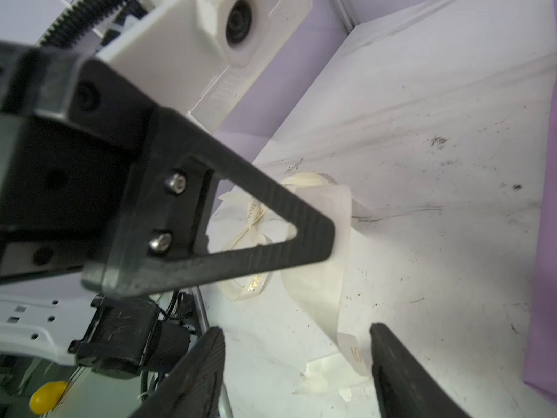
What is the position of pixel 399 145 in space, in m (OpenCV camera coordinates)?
(0.168, -0.082, 0.312)

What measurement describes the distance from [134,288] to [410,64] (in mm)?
477

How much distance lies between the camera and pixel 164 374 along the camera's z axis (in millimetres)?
397

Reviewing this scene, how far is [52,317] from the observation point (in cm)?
29.4

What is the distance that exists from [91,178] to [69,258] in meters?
0.028

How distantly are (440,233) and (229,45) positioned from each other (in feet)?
0.775

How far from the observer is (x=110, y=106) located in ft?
0.240

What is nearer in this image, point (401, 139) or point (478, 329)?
point (478, 329)

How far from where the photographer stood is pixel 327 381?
231 millimetres

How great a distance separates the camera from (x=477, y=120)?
25.2cm

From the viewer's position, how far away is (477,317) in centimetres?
17.7

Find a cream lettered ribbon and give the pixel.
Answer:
[325,289]

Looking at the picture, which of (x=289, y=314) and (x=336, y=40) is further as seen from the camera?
(x=336, y=40)

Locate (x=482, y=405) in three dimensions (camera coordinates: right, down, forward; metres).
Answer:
(0.141, 0.126, 0.155)

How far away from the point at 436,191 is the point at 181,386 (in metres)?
0.276

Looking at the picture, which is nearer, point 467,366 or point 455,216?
point 467,366

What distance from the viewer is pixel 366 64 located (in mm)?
474

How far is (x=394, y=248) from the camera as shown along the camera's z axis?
24.8 cm
